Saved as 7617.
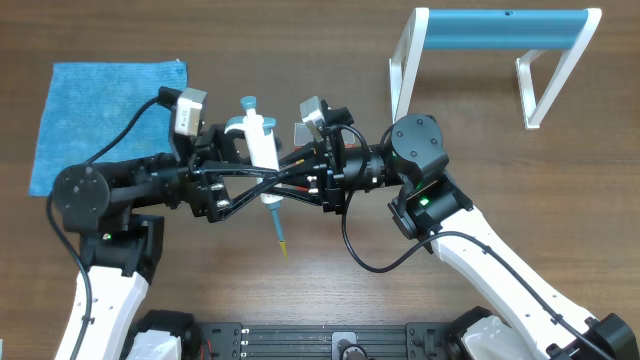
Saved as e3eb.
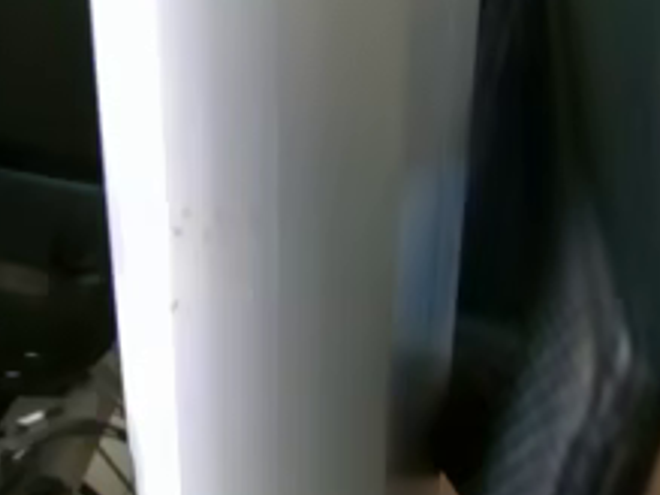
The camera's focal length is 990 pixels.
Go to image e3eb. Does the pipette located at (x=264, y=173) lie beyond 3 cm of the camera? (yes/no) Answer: yes
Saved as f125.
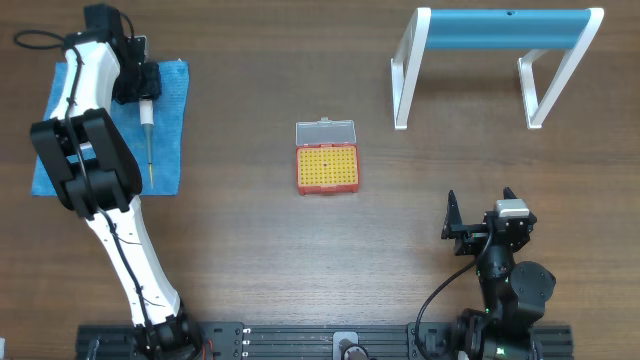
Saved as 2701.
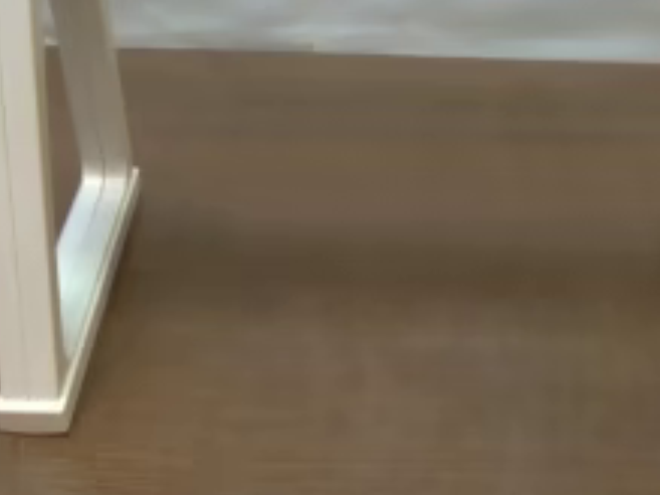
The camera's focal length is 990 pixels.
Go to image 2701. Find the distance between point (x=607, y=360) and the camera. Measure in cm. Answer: 39.1
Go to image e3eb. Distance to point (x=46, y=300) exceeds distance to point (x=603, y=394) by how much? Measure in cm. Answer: 6.0
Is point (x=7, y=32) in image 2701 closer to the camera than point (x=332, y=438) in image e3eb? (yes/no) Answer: no
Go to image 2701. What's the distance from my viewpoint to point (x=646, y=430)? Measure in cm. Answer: 35.9
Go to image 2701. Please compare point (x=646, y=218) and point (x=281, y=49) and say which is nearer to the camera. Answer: point (x=646, y=218)
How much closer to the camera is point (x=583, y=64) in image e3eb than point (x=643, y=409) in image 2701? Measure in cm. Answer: 29.0
